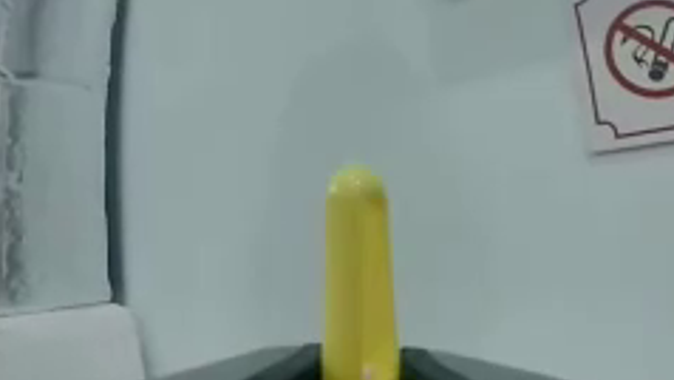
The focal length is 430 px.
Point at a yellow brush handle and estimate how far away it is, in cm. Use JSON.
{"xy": [361, 367], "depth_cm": 9.2}
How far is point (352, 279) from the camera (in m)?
0.095
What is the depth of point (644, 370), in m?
0.219
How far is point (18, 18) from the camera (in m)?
0.538
